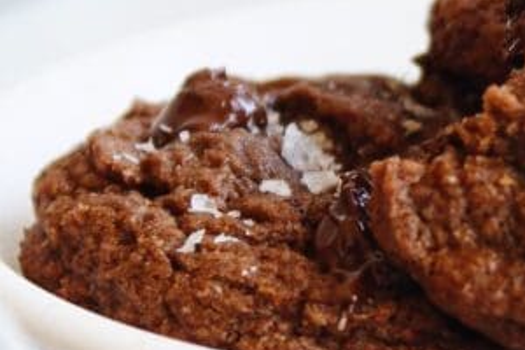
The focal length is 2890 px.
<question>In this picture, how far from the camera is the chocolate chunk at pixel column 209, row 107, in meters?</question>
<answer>I'd estimate 0.397 m.</answer>
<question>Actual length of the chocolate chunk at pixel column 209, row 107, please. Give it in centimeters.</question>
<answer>Looks like 1.5 cm.</answer>
